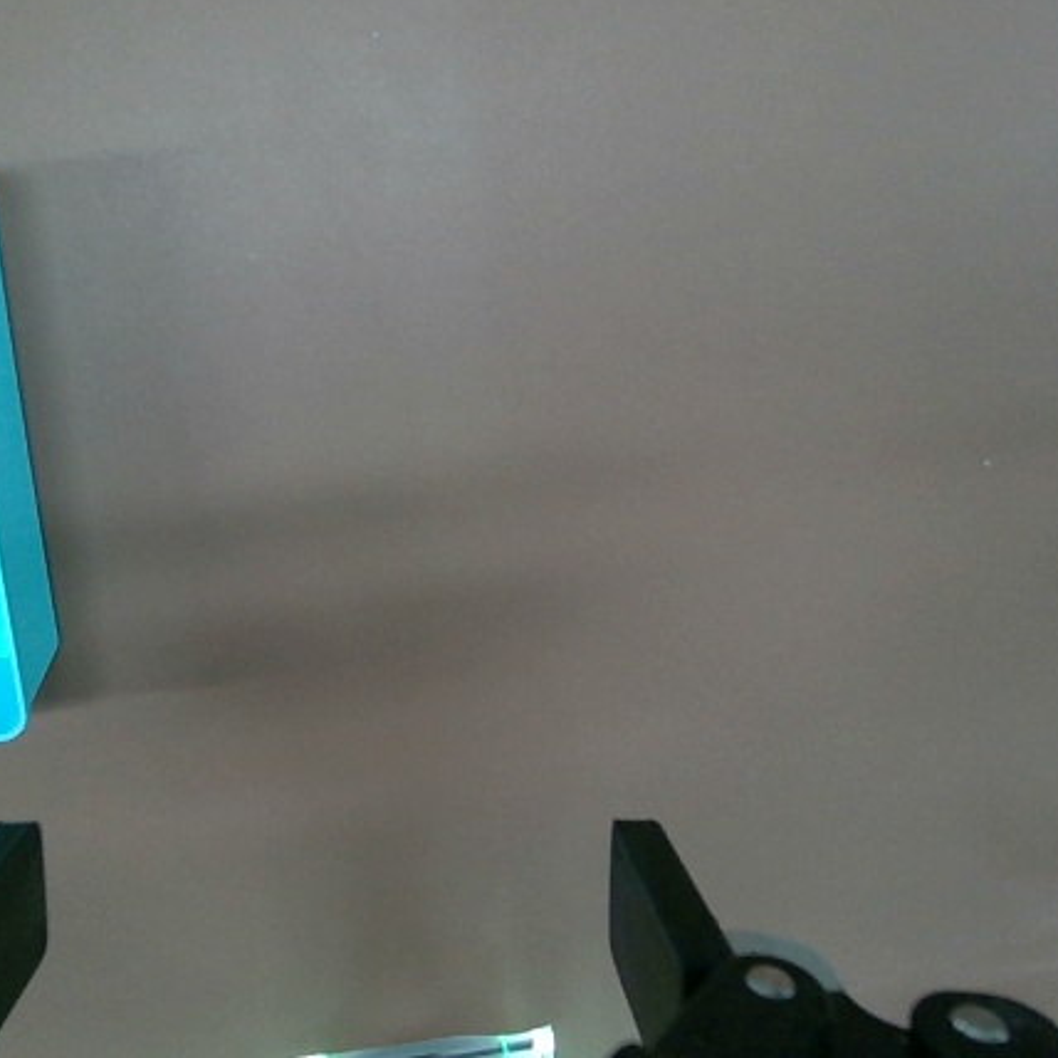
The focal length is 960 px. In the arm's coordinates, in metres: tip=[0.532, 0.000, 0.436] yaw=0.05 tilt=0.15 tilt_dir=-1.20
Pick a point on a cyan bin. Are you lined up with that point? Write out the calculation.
Cyan bin: at (1, 441)
Where the gripper would land: (338, 413)
Error right in the picture ≈ -0.187 m
Error up in the picture ≈ -0.001 m
Picture right, in the arm's axes = (cos(yaw), sin(yaw)) = (cos(0.05), sin(0.05)) = (0.999, 0.050)
Picture up, in the arm's axes = (-sin(yaw), cos(yaw)) = (-0.050, 0.999)
Move = error right × picture right + error up × picture up = -0.187 × (0.999, 0.050) + (-0.001) × (-0.050, 0.999) = (-0.187, -0.010) m
Goal = tip + move = (0.532, 0.000) + (-0.187, -0.010) = (0.345, -0.010) m
Length of the move = √((-0.187)² + (-0.010)²) = 0.187 m
Lined up (within 0.02 m)? 0.187 ≥ 0.02, so no
